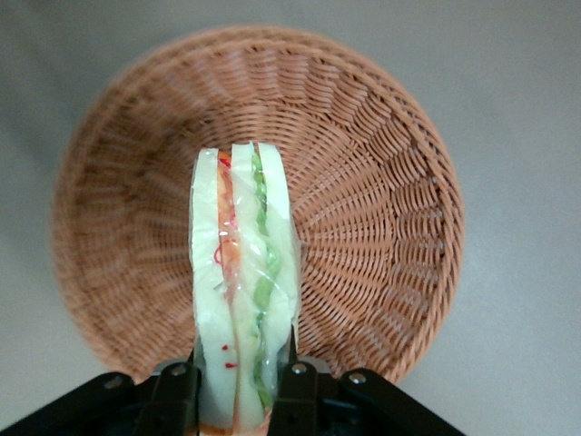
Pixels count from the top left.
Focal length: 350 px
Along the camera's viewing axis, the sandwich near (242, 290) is 126 mm out.
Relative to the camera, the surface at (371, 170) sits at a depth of 280 mm.
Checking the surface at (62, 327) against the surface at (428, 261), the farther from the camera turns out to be the surface at (62, 327).
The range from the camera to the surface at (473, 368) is 314 mm.
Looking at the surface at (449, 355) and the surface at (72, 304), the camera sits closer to the surface at (72, 304).
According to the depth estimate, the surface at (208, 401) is 119 mm from the camera.
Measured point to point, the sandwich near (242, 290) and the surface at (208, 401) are 39 mm apart.
